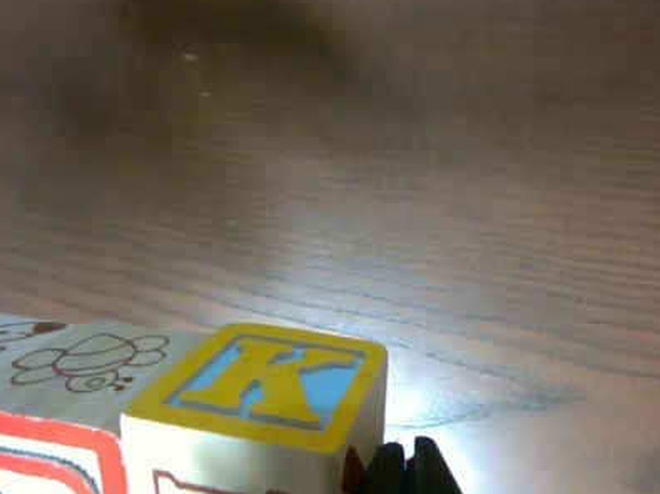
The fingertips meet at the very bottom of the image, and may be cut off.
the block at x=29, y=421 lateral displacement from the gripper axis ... 6 centimetres left.
